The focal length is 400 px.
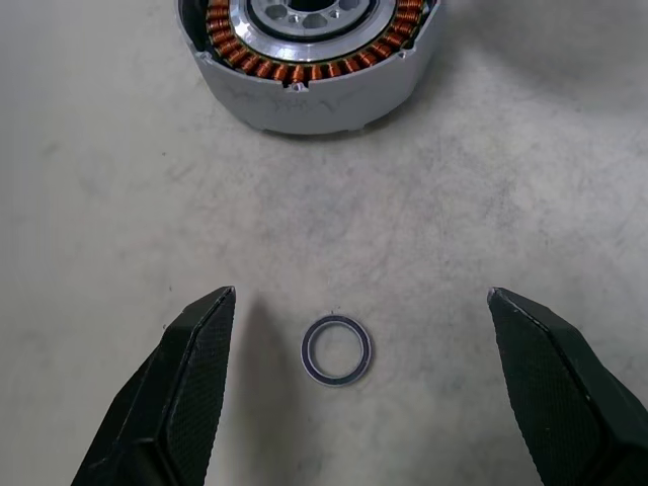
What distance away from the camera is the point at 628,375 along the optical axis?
0.105 meters

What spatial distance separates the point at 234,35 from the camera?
0.140 metres

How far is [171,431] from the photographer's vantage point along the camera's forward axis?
6.1 cm

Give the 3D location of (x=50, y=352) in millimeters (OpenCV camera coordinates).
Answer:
(-81, 34, 119)

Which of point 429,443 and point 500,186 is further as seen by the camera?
point 500,186

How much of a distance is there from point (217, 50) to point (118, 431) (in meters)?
0.125

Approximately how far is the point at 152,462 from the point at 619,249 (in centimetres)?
13.4

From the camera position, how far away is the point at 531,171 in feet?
0.432

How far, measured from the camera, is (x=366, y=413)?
107 millimetres

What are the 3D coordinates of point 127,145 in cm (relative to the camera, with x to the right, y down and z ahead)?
(-7.3, -3.6, 15.0)

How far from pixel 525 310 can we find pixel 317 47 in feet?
0.337

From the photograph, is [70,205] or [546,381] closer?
[546,381]

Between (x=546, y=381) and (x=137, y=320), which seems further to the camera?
(x=137, y=320)

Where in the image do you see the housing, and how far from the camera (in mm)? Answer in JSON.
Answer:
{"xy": [304, 70], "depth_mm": 131}

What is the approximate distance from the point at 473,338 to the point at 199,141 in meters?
0.115

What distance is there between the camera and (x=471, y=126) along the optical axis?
5.54 inches

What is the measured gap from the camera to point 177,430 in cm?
6.3

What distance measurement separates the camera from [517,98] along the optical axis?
14.4cm
